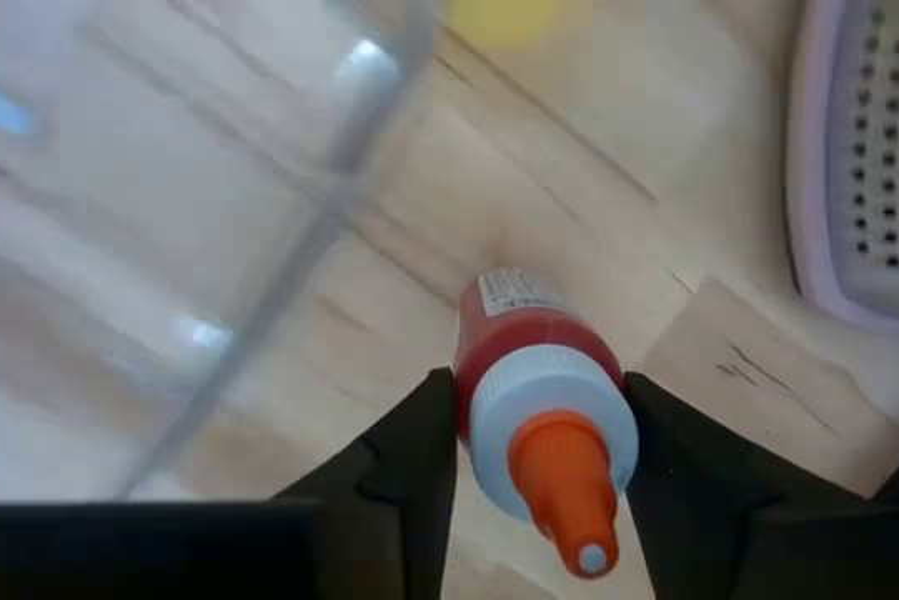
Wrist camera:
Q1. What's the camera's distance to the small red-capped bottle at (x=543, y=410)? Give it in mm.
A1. Approx. 82 millimetres

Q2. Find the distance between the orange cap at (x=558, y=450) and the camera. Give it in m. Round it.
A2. Approx. 0.07 metres

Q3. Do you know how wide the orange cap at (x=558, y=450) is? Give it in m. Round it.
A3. Approx. 0.01 metres

